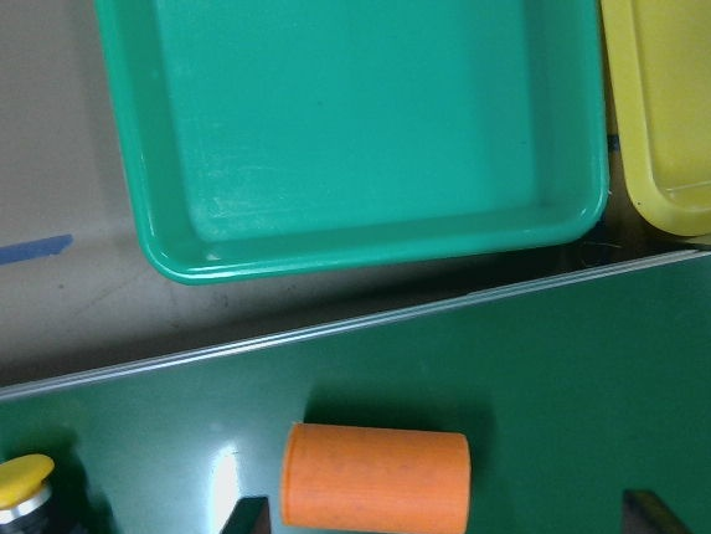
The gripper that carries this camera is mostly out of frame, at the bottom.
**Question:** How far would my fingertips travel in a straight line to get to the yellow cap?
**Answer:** 20.8cm

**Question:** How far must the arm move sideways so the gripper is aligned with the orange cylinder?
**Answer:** 3.0cm left

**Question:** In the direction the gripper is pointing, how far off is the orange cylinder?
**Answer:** 8.9cm

